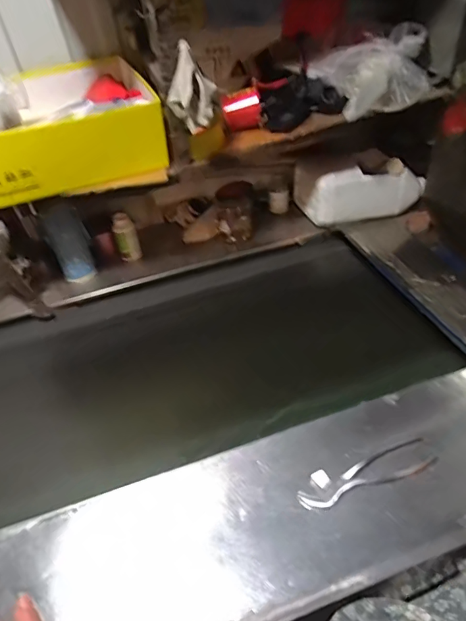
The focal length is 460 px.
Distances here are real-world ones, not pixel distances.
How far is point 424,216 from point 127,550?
0.97 m

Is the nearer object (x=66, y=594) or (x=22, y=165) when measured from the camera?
(x=66, y=594)

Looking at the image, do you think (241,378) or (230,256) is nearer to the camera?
(241,378)

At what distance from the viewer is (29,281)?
103.1 centimetres

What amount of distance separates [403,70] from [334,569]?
2.781 feet

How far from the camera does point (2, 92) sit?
843 millimetres

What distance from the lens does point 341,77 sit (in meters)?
0.87

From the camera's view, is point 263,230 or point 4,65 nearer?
point 4,65

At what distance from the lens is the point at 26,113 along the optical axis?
895 millimetres

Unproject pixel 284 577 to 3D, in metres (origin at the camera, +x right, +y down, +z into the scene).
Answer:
(0.062, 0.322, 0.556)

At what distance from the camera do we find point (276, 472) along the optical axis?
2.128 ft

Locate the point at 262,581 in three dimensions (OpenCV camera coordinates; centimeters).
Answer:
(3.6, 33.0, 56.0)

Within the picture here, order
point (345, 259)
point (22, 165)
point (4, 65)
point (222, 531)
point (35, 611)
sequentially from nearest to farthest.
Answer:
point (35, 611) → point (222, 531) → point (22, 165) → point (4, 65) → point (345, 259)

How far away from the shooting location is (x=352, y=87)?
0.86 meters

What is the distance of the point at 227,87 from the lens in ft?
3.29

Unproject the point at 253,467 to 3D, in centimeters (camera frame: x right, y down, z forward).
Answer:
(2.9, 22.2, 65.3)

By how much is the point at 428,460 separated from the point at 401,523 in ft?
0.36

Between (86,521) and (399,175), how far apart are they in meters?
0.90

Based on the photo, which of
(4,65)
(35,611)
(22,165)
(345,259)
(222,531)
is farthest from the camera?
(345,259)

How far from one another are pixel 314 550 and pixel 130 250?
730 mm

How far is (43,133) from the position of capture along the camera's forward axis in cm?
72.8

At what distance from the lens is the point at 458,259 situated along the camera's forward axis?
1.04m

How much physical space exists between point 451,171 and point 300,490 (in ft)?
2.84
